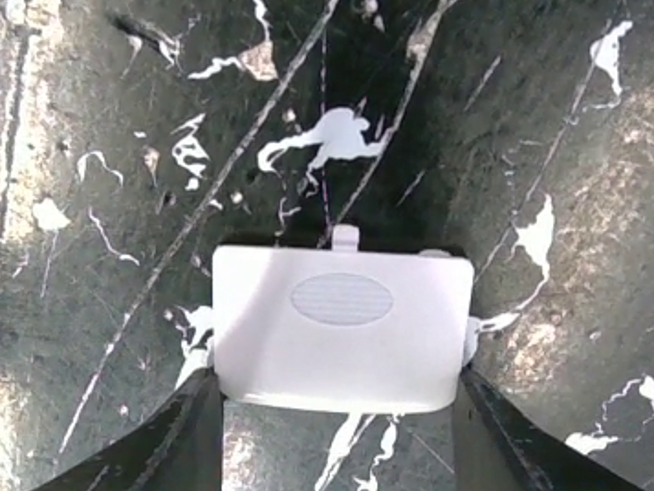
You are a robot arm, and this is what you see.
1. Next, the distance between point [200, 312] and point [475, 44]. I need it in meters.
0.072 m
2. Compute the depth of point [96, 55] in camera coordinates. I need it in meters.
0.123 m
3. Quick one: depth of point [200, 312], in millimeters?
144 mm
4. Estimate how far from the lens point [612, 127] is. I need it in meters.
0.124 m
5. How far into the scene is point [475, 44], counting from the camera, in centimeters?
11.9 cm
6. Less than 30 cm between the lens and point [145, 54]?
yep
